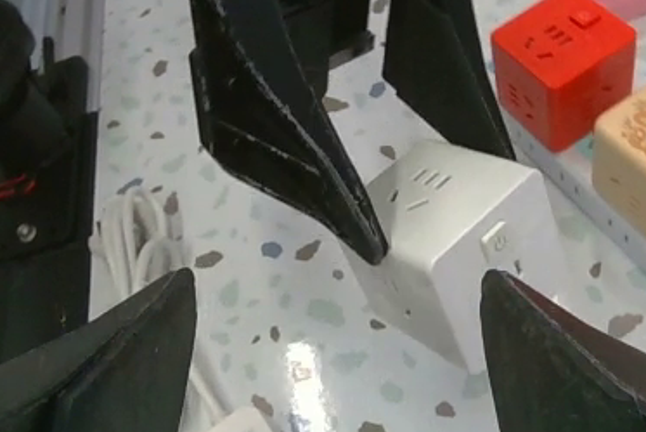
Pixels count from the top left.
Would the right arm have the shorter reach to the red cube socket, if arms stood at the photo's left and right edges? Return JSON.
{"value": "yes"}

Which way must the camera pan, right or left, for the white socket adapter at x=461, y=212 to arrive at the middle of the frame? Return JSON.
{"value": "right"}

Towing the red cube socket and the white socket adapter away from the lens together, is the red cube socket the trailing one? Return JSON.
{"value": "no"}

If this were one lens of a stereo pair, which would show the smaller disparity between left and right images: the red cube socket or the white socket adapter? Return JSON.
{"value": "the red cube socket"}

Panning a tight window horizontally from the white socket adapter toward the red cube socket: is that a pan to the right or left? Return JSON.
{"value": "right"}

